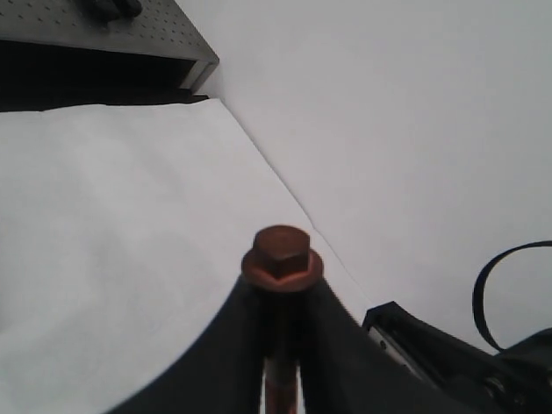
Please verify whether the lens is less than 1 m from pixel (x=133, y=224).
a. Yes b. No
a

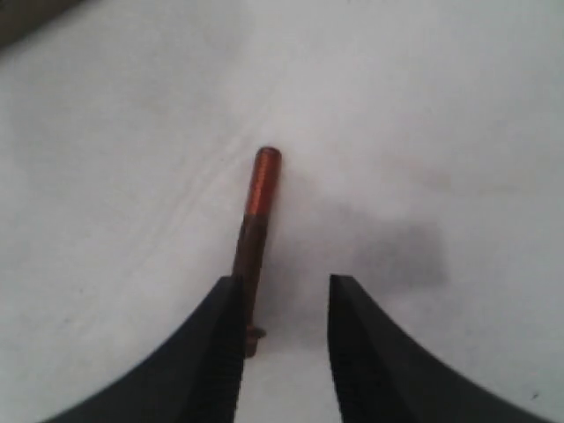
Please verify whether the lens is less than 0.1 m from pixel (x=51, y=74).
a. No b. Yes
a

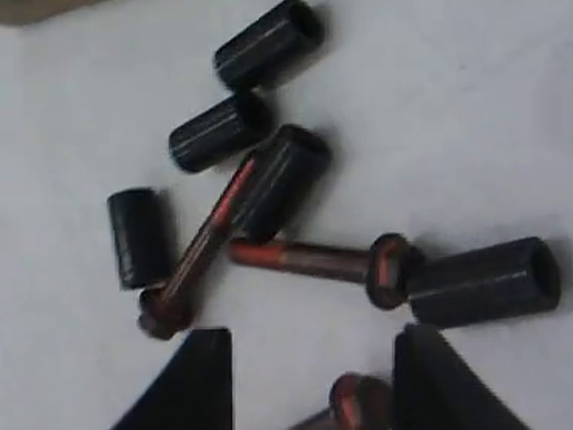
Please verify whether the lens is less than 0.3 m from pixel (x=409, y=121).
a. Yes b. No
a

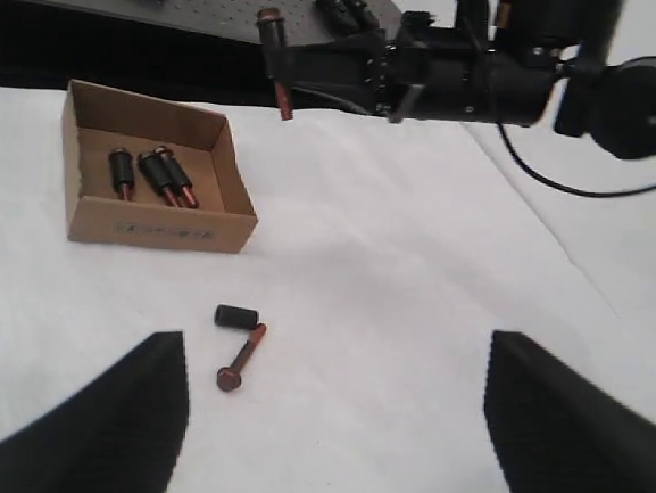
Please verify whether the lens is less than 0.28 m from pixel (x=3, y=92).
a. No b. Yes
a

